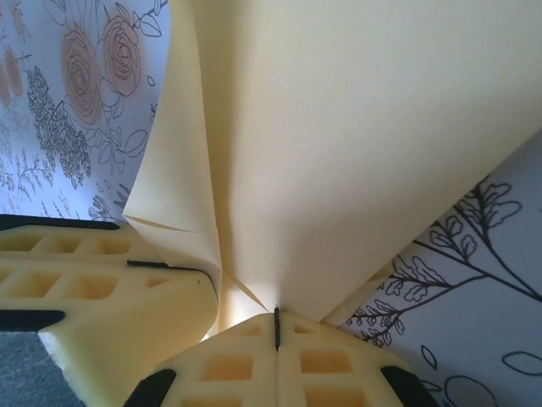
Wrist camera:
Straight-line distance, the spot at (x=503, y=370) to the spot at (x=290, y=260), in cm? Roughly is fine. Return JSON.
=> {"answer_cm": 5}
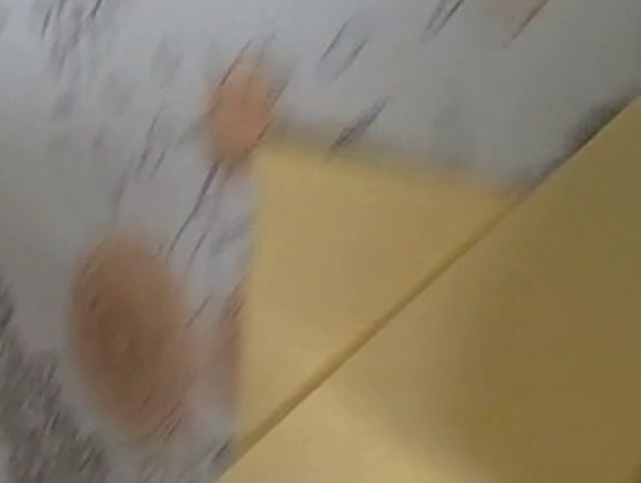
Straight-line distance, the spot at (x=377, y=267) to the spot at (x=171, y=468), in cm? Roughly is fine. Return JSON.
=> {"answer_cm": 7}
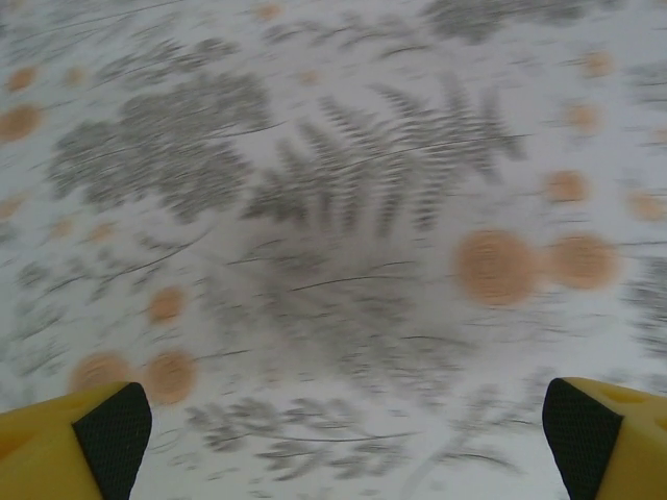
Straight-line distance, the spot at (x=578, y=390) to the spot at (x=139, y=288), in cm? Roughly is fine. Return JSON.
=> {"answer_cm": 22}
